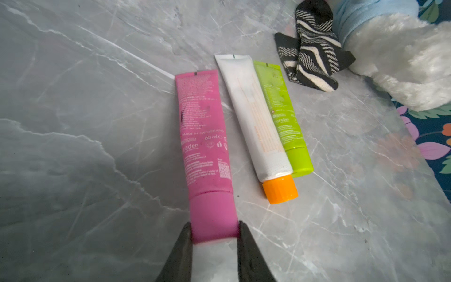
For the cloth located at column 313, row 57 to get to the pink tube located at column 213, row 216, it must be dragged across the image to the left.
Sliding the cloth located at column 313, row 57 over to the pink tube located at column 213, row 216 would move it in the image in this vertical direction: down.
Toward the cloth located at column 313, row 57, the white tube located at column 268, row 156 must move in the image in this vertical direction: up.
